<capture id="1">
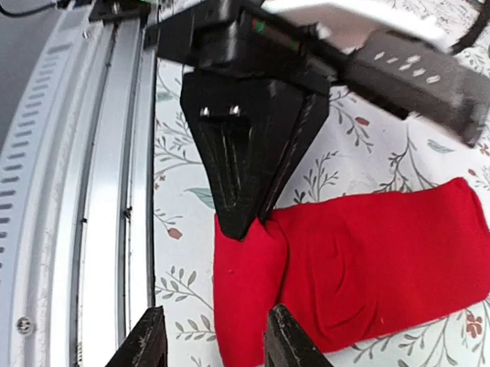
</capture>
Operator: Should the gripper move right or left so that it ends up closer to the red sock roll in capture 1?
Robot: right
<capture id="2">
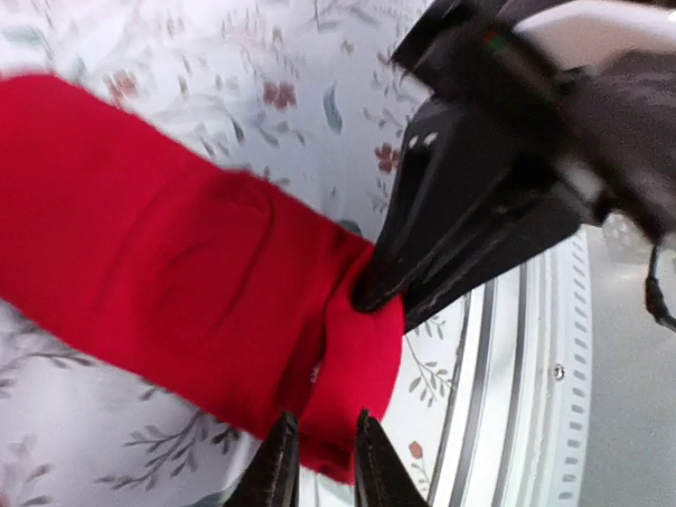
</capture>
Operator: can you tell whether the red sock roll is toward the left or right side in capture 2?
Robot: left
